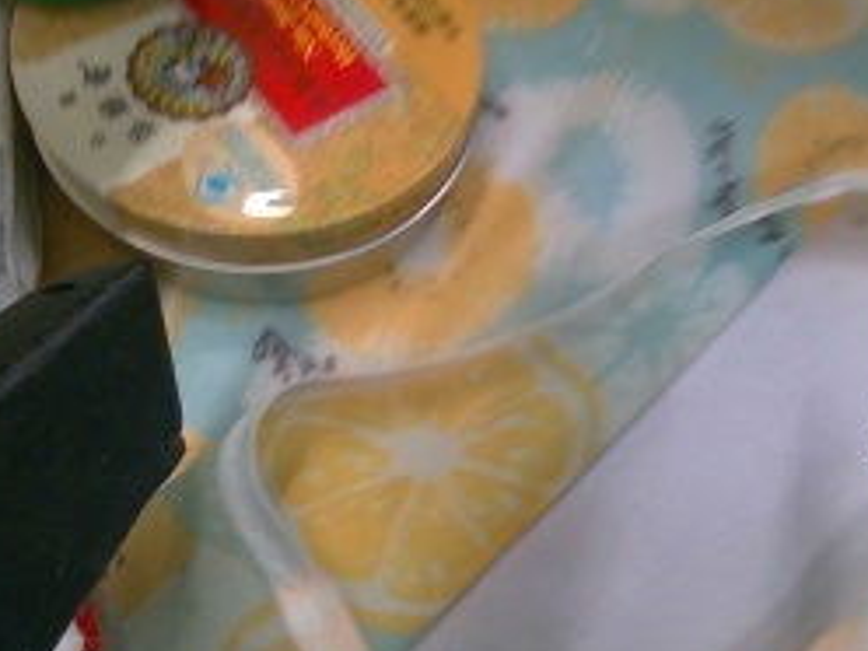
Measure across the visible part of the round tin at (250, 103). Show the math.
Actual size ~ 6.5 cm
Edges: (22, 103), (474, 103)
Apparent size = 474 - 22 = 452 px
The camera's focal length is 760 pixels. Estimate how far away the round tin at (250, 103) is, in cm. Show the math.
Distance = focal length * actual size / apparent size = 760 * 6.5 / 452 = 10.9 cm
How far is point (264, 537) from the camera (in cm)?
11.0
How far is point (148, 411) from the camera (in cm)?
8.0
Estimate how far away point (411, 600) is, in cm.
11.2
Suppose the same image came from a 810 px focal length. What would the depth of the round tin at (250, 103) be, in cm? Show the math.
Distance = focal length * actual size / apparent size = 810 * 6.5 / 452 = 11.6 cm
